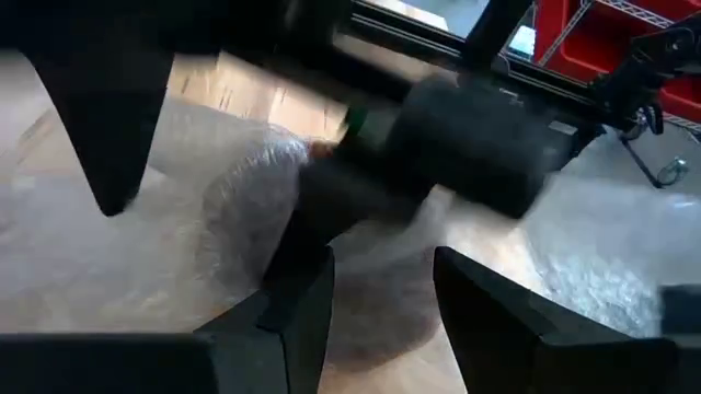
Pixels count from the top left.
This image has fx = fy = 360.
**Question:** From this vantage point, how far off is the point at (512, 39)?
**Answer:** I'd estimate 18 inches.

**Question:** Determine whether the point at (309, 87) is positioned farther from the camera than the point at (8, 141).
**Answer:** No

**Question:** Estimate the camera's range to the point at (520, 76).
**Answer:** Roughly 19 inches.

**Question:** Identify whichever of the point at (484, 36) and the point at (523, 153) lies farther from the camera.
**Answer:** It's the point at (484, 36).

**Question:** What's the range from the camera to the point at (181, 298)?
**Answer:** 7 inches.

